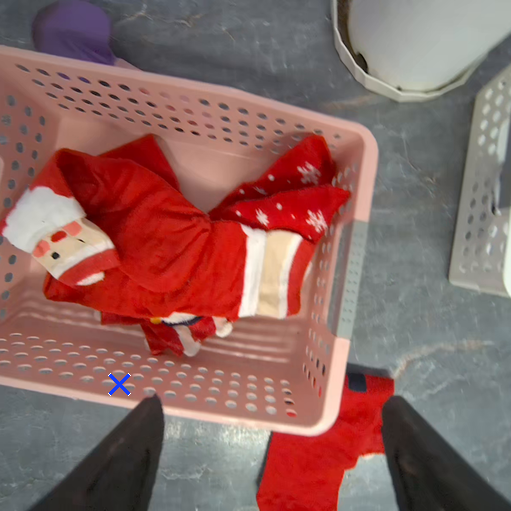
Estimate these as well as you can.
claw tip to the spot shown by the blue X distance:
16.2 centimetres
